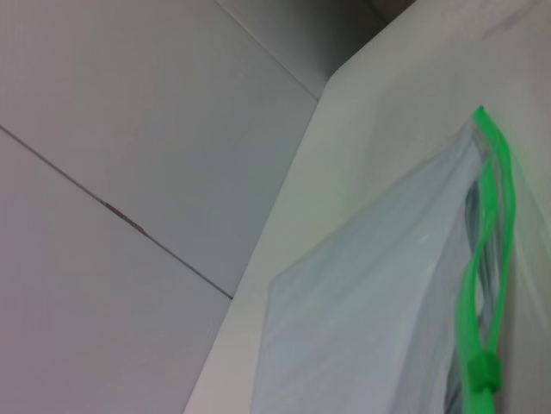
distance from camera to the spot at (x=249, y=84)? Use centimeters. Round it. Say it as you would aloud. Seventy-four centimetres.
i need the depth for the spot at (x=395, y=204)
Use centimeters. Round it. Say it as you would aloud. Forty-four centimetres.
Estimate how far from the lens the spot at (x=266, y=121) is. Use centimeters. Round it. Say it as you would aloud. Seventy-three centimetres.
In this image, which is closer: the spot at (x=286, y=388) or the spot at (x=336, y=72)? The spot at (x=286, y=388).
I'd like to know how much farther the spot at (x=260, y=87) is than the spot at (x=516, y=151) from where the camera is. Use centimeters. Round it. Say it as you would aloud. Forty centimetres.
Give the 3D distance separating the spot at (x=249, y=84) and the spot at (x=266, y=121). Use centimeters. Round it. Say it as you would aloud. Six centimetres.
